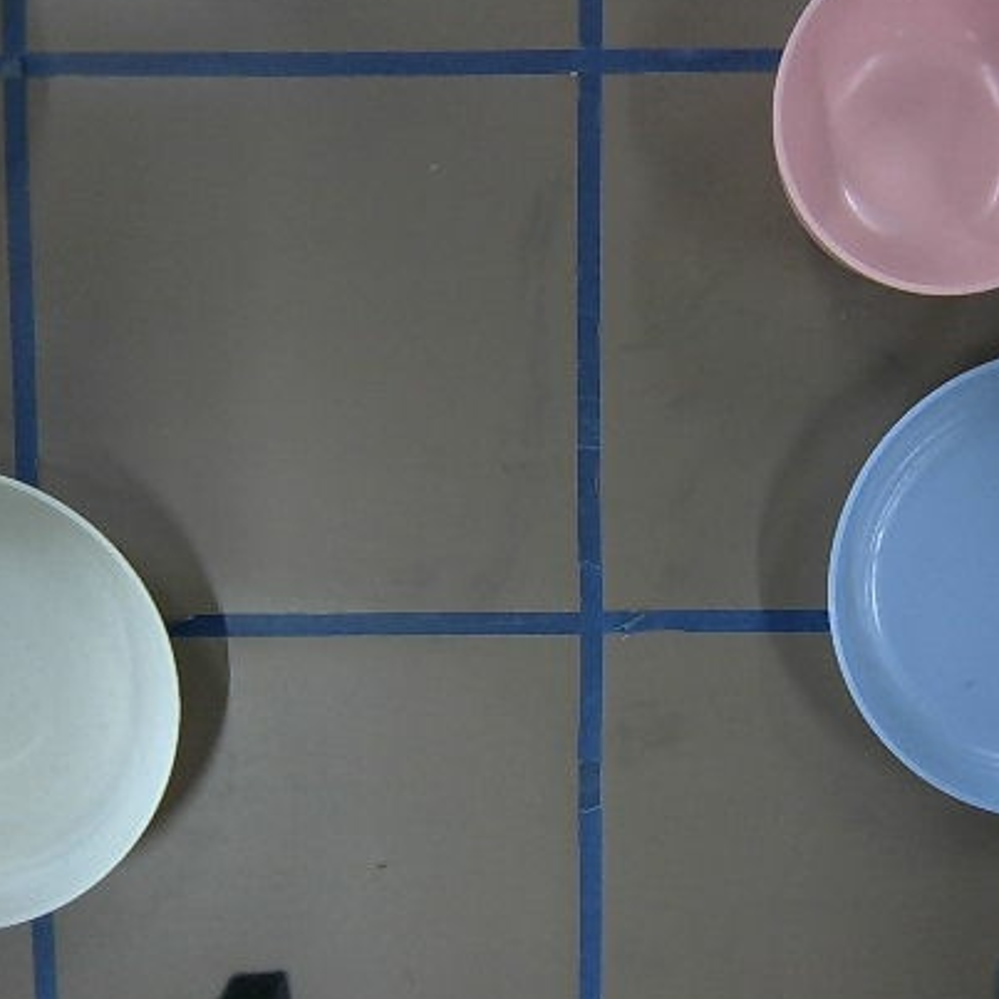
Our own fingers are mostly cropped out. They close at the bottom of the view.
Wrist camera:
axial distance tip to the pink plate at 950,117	351 mm.
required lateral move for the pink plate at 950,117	Right.
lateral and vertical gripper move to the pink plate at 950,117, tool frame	155 mm to the right / 214 mm up.
